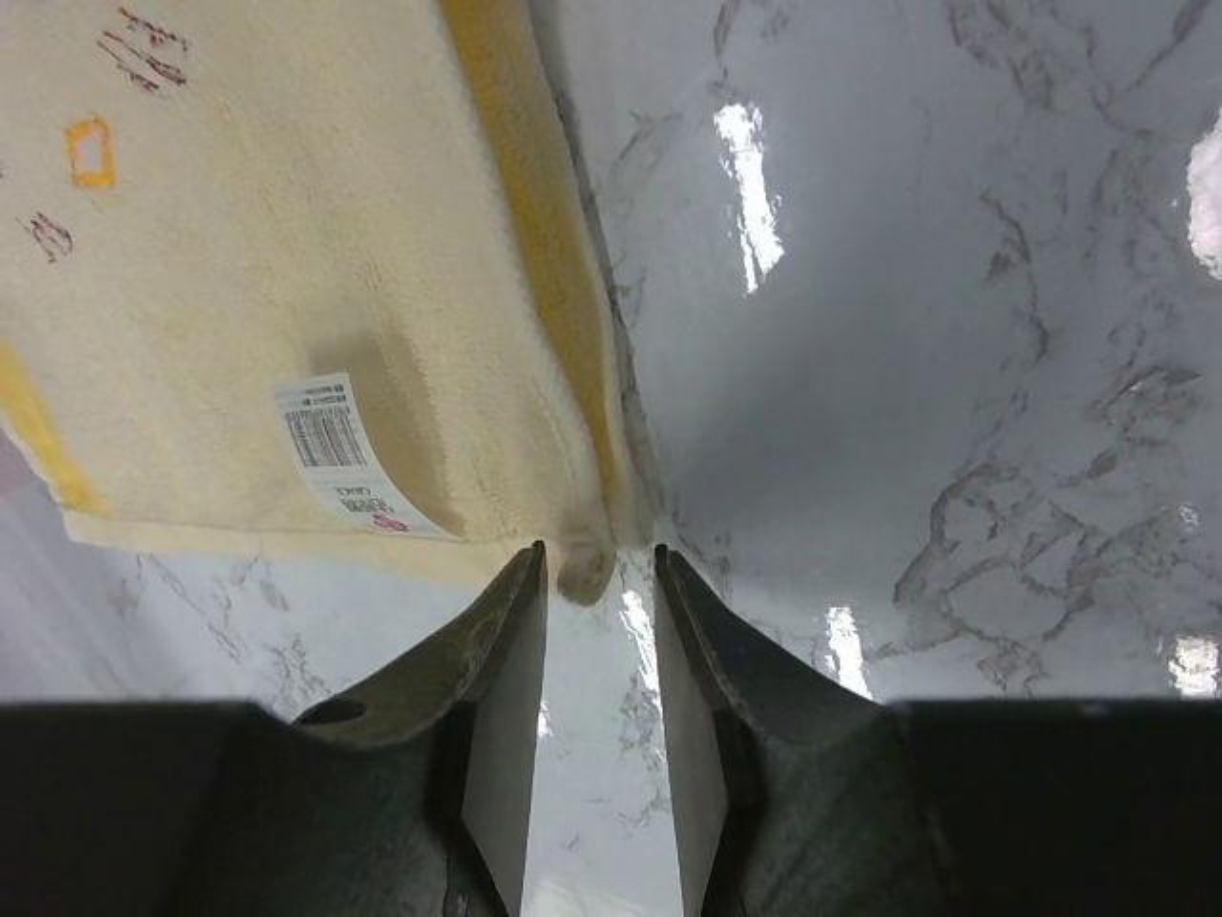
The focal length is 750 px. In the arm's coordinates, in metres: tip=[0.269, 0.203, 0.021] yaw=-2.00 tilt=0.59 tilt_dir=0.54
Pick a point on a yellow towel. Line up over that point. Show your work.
Yellow towel: pixel (260, 195)
Going straight down, the gripper lands at: (617, 542)
Error right in the picture ≈ -0.080 m
Error up in the picture ≈ 0.064 m
Picture right, in the arm's axes = (cos(yaw), sin(yaw)) = (cos(-2.00), sin(-2.00)) = (-0.416, -0.909)
Picture up, in the arm's axes = (-sin(yaw), cos(yaw)) = (0.909, -0.416)
Move = error right × picture right + error up × picture up = -0.080 × (-0.416, -0.909) + 0.064 × (0.909, -0.416) = (0.091, 0.046) m
New position = tip + move = (0.269, 0.203) + (0.091, 0.046) = (0.360, 0.249) m
Distance to move = √(0.091² + 0.046²) = 0.102 m
Lined up before the move (within 0.02 m)? 0.102 ≥ 0.02, so no
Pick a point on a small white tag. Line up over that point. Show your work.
Small white tag: pixel (333, 449)
Going straight down, the gripper lands at: (617, 542)
Error right in the picture ≈ -0.065 m
Error up in the picture ≈ 0.011 m
Picture right, in the arm's axes = (cos(yaw), sin(yaw)) = (cos(-2.00), sin(-2.00)) = (-0.416, -0.909)
Picture up, in the arm's axes = (-sin(yaw), cos(yaw)) = (0.909, -0.416)
Move = error right × picture right + error up × picture up = -0.065 × (-0.416, -0.909) + 0.011 × (0.909, -0.416) = (0.037, 0.055) m
New position = tip + move = (0.269, 0.203) + (0.037, 0.055) = (0.306, 0.258) m
Distance to move = √(0.037² + 0.055²) = 0.066 m
Lined up before the move (within 0.02 m)? 0.066 ≥ 0.02, so no
